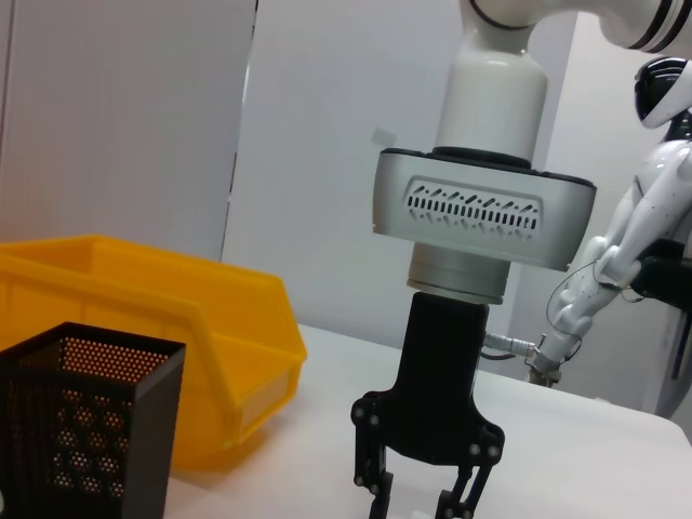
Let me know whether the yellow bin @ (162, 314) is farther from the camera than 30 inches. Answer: no
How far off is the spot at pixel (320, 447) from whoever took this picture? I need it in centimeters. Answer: roughly 52.8 centimeters
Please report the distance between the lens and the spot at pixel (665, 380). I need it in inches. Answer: roughly 76.4 inches
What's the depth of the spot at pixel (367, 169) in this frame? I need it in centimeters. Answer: roughly 85.8 centimeters
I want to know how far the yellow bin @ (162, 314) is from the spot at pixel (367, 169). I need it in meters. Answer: roughly 0.479 meters
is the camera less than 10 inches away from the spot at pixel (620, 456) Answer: no
